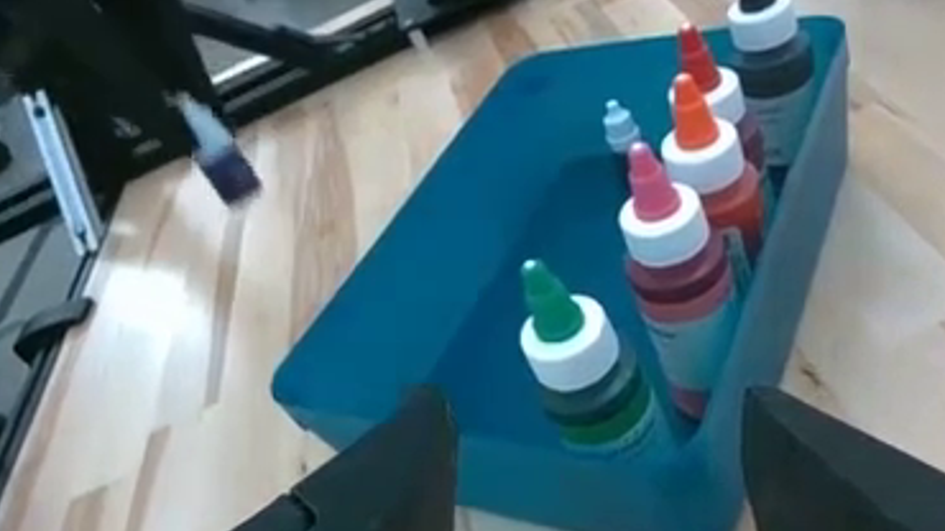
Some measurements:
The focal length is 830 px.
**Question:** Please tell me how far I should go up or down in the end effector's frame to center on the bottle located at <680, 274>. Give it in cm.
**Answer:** down by 4.0 centimeters

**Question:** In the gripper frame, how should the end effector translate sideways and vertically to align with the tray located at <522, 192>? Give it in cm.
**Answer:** left by 1.2 centimeters, down by 6.6 centimeters

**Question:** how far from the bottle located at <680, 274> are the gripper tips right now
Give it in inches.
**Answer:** ~6.7 inches

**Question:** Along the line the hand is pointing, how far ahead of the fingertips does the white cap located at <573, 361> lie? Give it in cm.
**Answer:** ~12.4 centimeters

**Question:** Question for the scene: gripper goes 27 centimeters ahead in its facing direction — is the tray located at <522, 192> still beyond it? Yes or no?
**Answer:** yes

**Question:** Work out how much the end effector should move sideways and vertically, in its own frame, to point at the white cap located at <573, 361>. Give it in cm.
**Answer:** right by 0.4 centimeters, down by 5.3 centimeters

